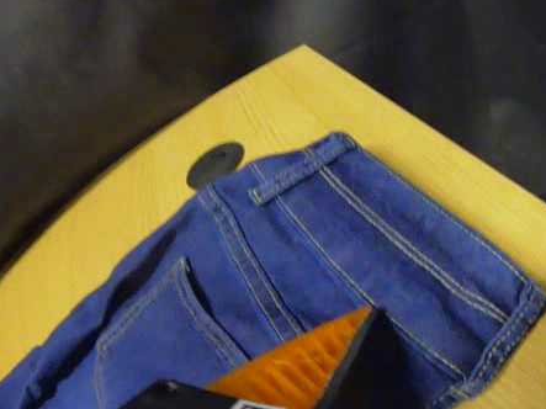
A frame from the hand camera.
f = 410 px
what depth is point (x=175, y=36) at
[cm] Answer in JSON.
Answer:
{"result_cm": 33.3}
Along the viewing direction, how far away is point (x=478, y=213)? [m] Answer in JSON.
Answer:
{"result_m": 0.183}
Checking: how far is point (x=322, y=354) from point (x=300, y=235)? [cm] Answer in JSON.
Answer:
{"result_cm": 11.0}
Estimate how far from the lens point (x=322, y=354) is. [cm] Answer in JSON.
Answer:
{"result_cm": 11.9}
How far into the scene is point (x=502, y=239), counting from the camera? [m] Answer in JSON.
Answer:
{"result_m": 0.167}
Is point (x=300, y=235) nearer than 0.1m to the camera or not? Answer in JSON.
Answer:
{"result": false}
